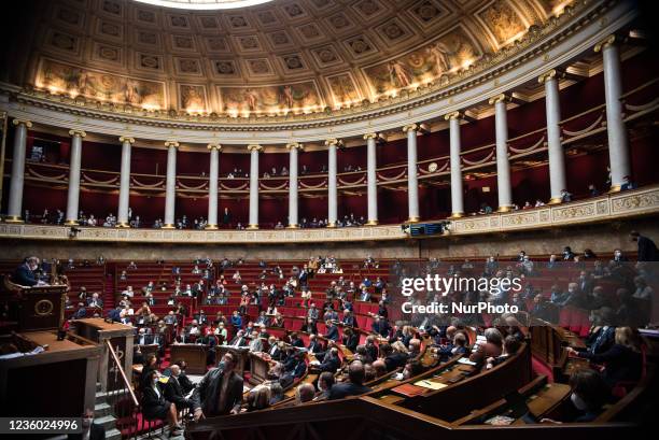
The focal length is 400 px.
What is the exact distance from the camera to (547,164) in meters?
19.4

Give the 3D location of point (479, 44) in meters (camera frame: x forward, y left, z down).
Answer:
(18.84, -7.10, -8.30)

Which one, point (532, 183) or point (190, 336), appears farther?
point (532, 183)

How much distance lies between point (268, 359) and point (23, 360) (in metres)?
5.91

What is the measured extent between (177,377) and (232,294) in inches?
413

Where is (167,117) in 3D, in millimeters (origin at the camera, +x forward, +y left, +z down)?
(25422, 10333, -6523)

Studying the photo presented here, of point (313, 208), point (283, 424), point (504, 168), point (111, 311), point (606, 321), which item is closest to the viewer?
point (283, 424)

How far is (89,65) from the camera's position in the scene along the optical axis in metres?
23.4

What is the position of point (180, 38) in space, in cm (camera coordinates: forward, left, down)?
(2380, 890, -1086)

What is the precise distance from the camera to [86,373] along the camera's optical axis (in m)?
6.56

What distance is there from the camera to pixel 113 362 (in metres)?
8.05

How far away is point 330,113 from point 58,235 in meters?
16.9

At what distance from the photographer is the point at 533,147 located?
1702 centimetres

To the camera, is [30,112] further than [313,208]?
No

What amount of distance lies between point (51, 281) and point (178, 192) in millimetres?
16841

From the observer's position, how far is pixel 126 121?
2459cm

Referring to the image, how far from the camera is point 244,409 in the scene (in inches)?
226

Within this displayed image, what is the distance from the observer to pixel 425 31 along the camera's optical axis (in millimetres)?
20344

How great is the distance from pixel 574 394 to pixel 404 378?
255 centimetres

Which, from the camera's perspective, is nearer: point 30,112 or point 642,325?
point 642,325

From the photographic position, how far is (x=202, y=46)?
24203 millimetres

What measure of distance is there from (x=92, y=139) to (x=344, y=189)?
16.3 meters

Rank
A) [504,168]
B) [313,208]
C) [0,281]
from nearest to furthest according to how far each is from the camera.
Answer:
1. [0,281]
2. [504,168]
3. [313,208]
